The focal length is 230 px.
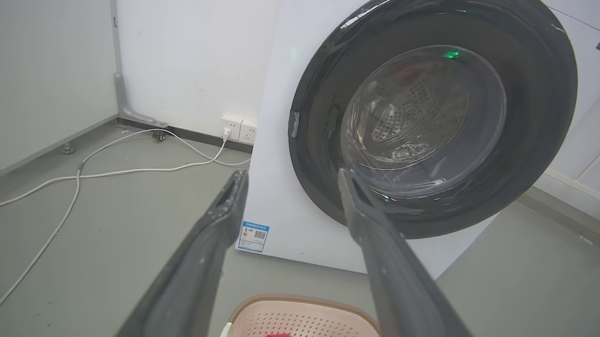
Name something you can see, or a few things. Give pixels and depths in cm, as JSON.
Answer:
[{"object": "laundry basket", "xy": [300, 318], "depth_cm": 47.1}]

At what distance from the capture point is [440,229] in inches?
19.93

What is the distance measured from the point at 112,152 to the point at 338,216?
99.8 centimetres

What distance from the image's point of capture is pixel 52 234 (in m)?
0.600

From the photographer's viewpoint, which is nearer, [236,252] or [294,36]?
[294,36]

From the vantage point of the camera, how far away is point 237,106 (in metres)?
1.093

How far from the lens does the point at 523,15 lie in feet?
0.998

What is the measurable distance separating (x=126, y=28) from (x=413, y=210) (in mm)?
1240

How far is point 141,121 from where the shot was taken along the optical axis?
111.2cm

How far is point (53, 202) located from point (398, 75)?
1.033 metres

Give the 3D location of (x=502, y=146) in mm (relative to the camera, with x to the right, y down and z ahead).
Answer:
(390, -29, 425)

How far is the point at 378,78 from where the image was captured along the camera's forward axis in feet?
1.340

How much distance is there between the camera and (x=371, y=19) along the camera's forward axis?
1.079 ft

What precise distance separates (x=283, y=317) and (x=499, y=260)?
3.177ft

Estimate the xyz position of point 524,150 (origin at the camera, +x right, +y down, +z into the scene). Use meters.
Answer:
(0.423, -0.019, 0.411)

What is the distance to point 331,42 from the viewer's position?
1.129 feet

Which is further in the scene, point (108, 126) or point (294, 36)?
point (108, 126)

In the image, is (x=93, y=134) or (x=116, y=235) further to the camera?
(x=93, y=134)
